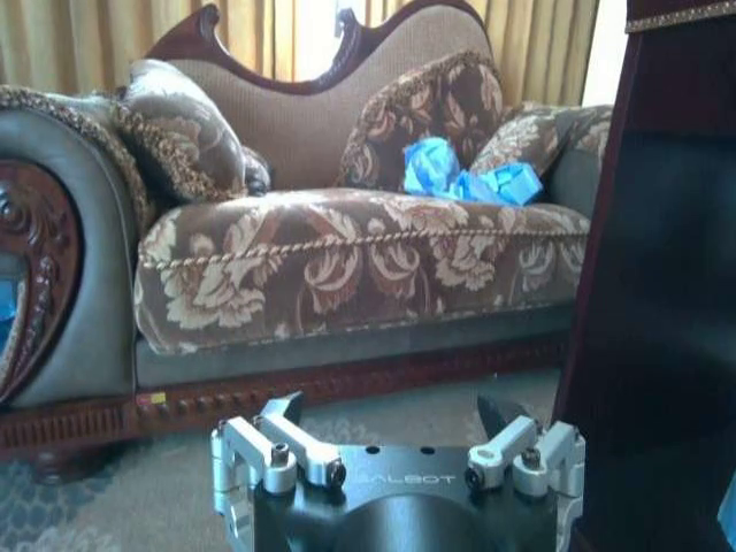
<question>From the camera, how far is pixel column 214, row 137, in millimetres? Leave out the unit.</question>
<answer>896</answer>
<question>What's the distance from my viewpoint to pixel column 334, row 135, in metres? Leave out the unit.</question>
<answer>1.641</answer>
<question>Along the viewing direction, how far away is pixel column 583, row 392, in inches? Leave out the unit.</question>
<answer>30.0</answer>
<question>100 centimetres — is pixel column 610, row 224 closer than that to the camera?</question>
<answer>Yes</answer>
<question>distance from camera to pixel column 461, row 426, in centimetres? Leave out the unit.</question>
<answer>111.1</answer>
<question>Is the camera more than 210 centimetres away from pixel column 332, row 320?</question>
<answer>No</answer>
